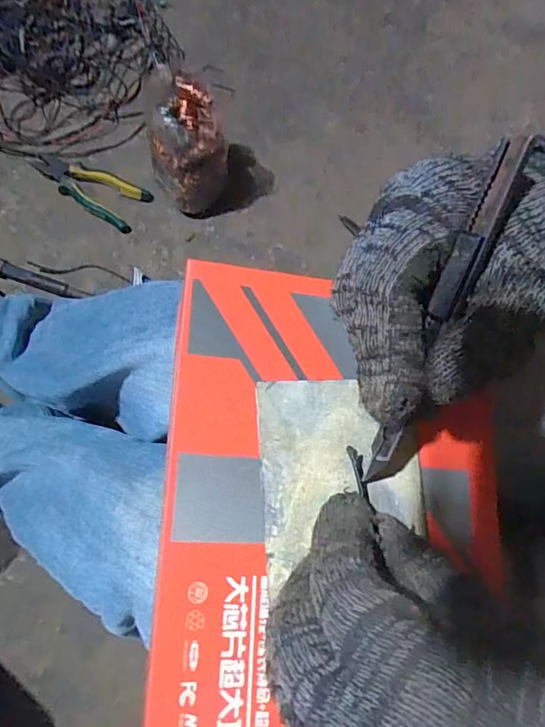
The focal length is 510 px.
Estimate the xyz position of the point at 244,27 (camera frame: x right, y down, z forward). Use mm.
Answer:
(-46, -564, 864)

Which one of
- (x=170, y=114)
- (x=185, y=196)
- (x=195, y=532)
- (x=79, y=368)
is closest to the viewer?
(x=195, y=532)

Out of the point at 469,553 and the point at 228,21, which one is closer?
the point at 469,553

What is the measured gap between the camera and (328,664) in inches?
6.25

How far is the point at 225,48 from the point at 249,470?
2.778ft

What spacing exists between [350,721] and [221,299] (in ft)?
0.526

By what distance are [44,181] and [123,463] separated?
0.587 metres

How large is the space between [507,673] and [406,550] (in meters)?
0.053

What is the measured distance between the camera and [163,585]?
0.645 ft

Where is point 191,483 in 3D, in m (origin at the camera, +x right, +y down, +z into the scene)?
(-0.033, 0.048, 0.208)

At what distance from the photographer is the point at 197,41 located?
844 mm

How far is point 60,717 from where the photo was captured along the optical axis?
22.88 inches

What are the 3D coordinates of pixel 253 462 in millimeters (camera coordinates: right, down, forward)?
(-8, 41, 216)

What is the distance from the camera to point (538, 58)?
0.974 m

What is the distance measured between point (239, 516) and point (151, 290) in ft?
0.680

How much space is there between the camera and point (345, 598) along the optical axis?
0.159 m

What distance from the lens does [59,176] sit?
75.9cm

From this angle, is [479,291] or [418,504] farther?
[418,504]

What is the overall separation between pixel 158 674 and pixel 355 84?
0.922 meters

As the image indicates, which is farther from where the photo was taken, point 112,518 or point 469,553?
point 112,518

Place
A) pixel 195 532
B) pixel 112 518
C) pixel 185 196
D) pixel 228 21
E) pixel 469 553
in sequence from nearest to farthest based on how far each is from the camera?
pixel 195 532, pixel 469 553, pixel 112 518, pixel 185 196, pixel 228 21

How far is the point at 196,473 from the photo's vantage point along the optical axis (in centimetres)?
20.9

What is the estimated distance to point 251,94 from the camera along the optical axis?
2.747 ft
